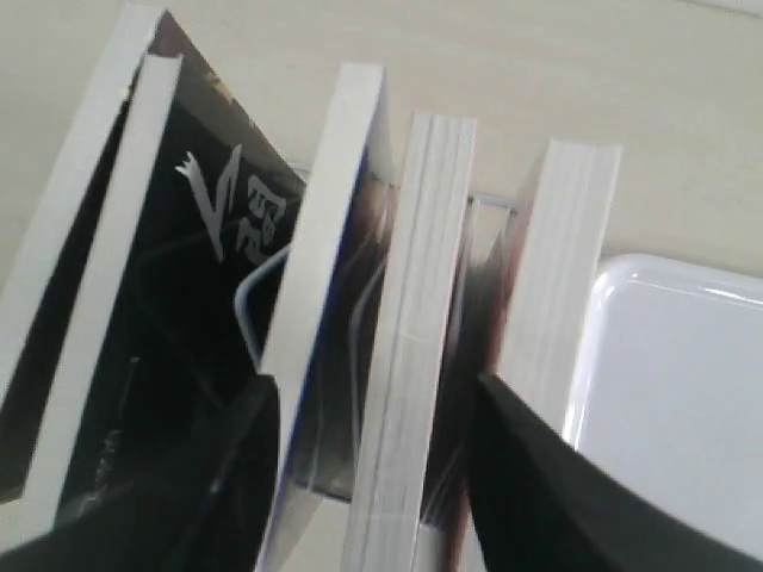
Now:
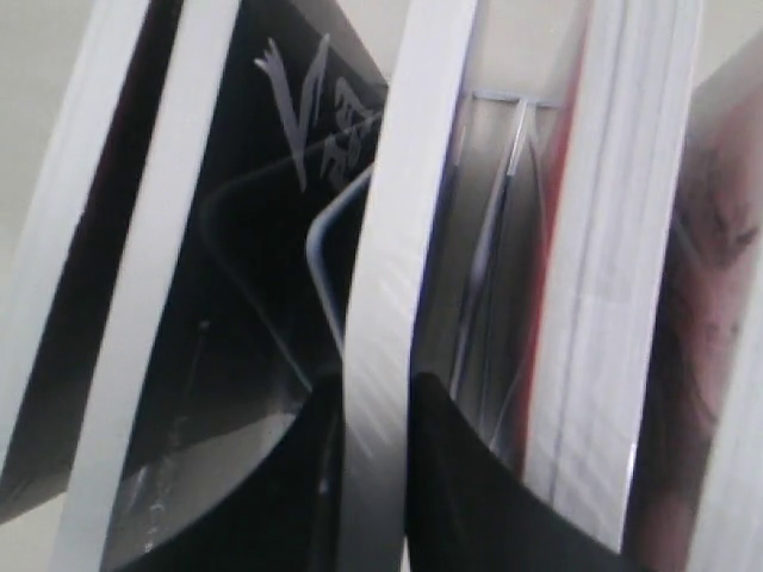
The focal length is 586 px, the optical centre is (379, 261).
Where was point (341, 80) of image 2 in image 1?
[253, 177]
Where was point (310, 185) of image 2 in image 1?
[227, 257]
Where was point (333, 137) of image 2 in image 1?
[247, 219]
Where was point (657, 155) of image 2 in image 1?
[446, 241]
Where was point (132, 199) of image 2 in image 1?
[83, 268]
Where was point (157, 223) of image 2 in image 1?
[103, 285]
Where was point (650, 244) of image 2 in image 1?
[442, 298]
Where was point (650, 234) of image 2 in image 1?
[442, 291]
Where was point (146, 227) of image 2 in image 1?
[93, 288]
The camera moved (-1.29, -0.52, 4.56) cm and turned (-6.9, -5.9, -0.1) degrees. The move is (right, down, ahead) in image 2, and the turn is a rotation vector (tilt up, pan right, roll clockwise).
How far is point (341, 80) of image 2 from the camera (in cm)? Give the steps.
Same point in image 1: (253, 177)
Lens distortion: small
Without the rotation = (253, 177) rotated by (6.9, 5.9, 0.1) degrees = (313, 105)
Shift in x = 313 − 341 = -28 px
Pixels from centre = 313 − 379 = -66 px
Depth = (focal length × move right − pixels from centre × move ahead) ÷ shift = (586 × (-1.29) − (-66) × 4.56) ÷ (-28) = (-755.94 − (-300.96)) ÷ (-28) = -454.98 ÷ (-28) = 16.2 cm
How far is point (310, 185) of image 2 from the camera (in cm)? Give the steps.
Same point in image 1: (227, 257)
Lens distortion: small
Without the rotation = (227, 257) rotated by (6.9, 5.9, 0.1) degrees = (289, 187)
Shift in x = 289 − 310 = -21 px
Pixels from centre = 289 − 379 = -90 px
Depth = (focal length × move right − pixels from centre × move ahead) ÷ shift = (586 × (-1.29) − (-90) × 4.56) ÷ (-21) = (-755.94 − (-410.4)) ÷ (-21) = -345.54 ÷ (-21) = 16.5 cm
